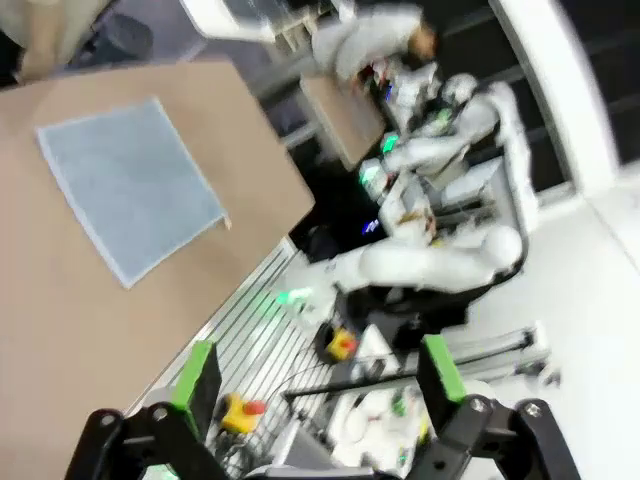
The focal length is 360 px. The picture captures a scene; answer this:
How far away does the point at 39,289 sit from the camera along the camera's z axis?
0.43 metres

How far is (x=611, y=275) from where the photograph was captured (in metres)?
2.67

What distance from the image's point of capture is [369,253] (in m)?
1.00

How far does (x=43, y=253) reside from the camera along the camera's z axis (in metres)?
0.46

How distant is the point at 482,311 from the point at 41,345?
12.435 feet

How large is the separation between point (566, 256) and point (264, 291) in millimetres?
3665

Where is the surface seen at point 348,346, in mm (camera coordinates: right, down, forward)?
(102, 332, 1190)

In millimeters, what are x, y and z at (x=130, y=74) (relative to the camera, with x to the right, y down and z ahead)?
(-440, -407, 702)

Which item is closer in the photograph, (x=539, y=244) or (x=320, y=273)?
(x=320, y=273)

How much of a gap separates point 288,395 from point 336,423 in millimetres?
255

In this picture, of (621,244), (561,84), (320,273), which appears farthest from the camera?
(561,84)

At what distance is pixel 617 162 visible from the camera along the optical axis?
11.890 feet

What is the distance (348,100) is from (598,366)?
2752 millimetres

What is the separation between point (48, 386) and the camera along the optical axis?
0.40 meters

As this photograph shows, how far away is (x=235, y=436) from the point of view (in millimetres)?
759

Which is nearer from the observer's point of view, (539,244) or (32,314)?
(32,314)

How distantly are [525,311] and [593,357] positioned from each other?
3.208ft

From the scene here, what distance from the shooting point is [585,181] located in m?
3.78

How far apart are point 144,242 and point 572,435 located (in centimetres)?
272.7

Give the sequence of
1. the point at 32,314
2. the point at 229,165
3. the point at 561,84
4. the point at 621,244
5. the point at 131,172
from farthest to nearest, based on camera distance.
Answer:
the point at 561,84
the point at 621,244
the point at 229,165
the point at 131,172
the point at 32,314

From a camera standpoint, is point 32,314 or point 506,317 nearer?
point 32,314

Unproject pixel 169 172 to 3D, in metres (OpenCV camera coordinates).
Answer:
(-0.324, -0.164, 0.734)

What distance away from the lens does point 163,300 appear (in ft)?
2.06
